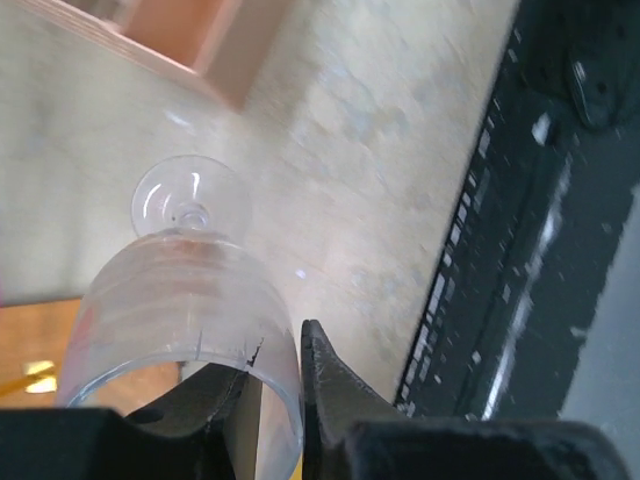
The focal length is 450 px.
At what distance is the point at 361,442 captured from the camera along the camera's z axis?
34mm

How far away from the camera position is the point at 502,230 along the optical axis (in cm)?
33.4

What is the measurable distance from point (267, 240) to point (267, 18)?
0.533 ft

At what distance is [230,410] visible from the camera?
0.244 ft

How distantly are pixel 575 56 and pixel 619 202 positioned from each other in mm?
109

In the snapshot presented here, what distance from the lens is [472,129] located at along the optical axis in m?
0.341

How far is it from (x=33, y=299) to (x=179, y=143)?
0.615ft

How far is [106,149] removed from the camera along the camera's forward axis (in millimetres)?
375

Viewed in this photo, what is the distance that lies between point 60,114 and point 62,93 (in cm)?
1.8

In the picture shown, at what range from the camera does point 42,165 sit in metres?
0.382

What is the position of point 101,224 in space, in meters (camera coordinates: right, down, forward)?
(-0.184, -0.013, 0.375)

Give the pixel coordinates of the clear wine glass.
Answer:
(181, 307)

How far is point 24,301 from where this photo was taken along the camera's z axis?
38.2 centimetres

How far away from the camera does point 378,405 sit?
0.080m

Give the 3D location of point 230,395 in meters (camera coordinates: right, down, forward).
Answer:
(-0.017, 0.029, 0.083)

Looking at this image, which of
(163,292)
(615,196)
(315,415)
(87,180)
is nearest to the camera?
(315,415)

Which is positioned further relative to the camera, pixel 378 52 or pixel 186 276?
pixel 378 52

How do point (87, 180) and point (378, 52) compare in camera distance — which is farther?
point (87, 180)
